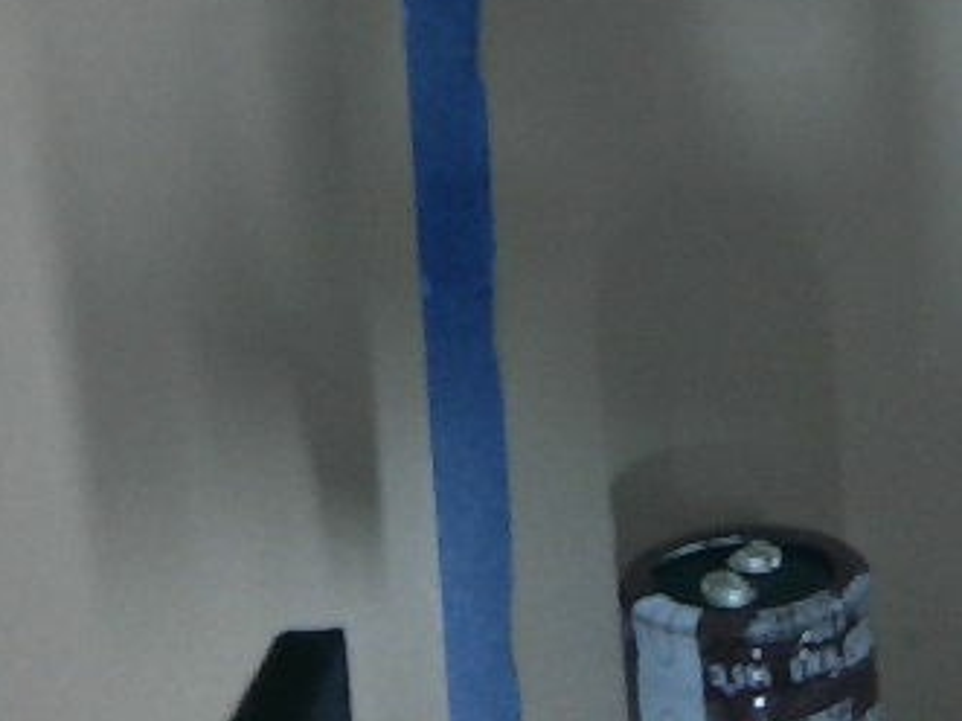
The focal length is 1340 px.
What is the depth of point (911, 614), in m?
0.177
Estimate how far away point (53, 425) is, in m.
0.174
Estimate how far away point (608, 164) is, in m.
0.171
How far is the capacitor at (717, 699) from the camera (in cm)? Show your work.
Actual size ≈ 2.9 cm
Endpoints: (629, 706), (879, 688)
Size in pixels = sqrt((879 - 629)^2 + (706 - 688)^2) = 251 px
Distance = focal length * actual size / size in pixels = 1340 * 2.9 / 251 = 15.5 cm
